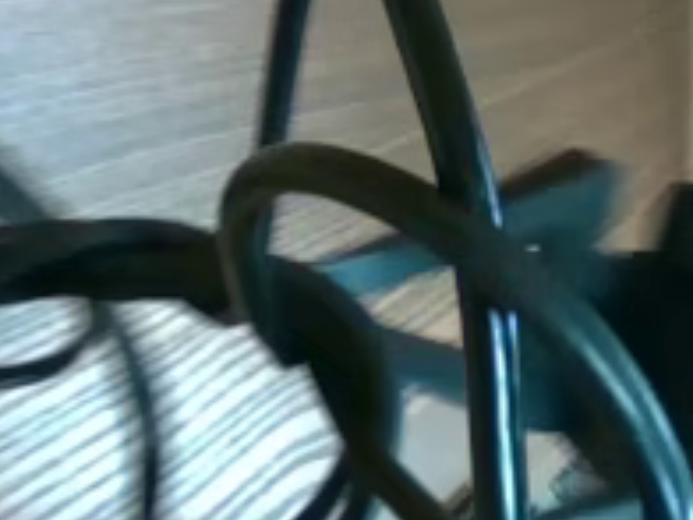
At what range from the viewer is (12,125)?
0.371 m

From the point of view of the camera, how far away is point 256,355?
482mm

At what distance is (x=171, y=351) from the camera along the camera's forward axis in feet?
1.447

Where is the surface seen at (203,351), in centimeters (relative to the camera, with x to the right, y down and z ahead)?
(-5.3, 3.6, 45.4)

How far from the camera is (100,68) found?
1.305 ft

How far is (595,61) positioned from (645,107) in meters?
0.104

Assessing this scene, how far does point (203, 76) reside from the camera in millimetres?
438

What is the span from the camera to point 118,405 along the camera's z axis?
0.421 m

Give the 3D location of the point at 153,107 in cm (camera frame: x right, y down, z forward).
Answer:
(-6.5, -5.2, 41.9)

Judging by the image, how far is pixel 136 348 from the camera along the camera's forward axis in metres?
0.425

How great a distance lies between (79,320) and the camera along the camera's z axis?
0.401m

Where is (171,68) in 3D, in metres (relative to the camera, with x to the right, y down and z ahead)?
(-0.059, -0.066, 0.424)

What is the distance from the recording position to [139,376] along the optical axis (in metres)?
0.428
